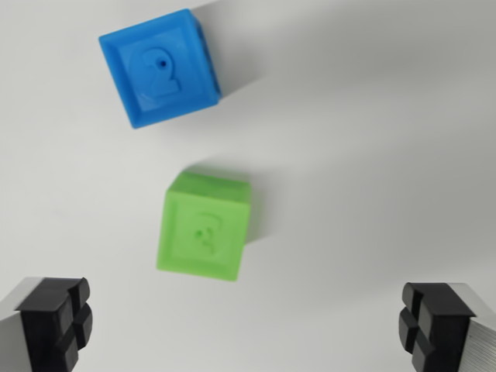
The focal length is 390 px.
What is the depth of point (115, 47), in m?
0.223
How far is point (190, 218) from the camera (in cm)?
24.9
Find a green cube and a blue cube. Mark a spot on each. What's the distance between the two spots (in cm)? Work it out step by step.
Green cube: pixel (205, 220), depth ≈ 25.0 cm
Blue cube: pixel (159, 61), depth ≈ 22.6 cm
Difference across the image ≈ 9.6 cm
Depth difference = 25.0 − 22.6 = 2.4 cm
Distance = √(difference across the image² + depth difference²) = √(9.6² + 2.4²) = 9.9 cm
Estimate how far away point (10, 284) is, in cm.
31.9
